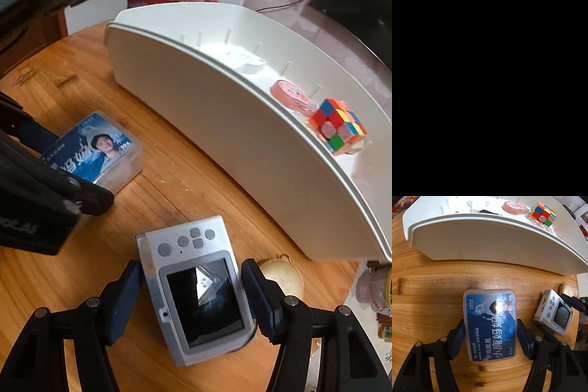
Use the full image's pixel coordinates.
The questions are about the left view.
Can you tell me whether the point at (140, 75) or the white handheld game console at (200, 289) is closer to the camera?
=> the white handheld game console at (200, 289)
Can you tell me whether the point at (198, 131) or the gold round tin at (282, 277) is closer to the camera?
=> the gold round tin at (282, 277)
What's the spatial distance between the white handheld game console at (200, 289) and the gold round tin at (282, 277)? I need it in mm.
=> 62 mm
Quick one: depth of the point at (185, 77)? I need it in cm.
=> 11 cm
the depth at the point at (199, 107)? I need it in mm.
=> 120 mm
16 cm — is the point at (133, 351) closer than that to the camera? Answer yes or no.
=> yes
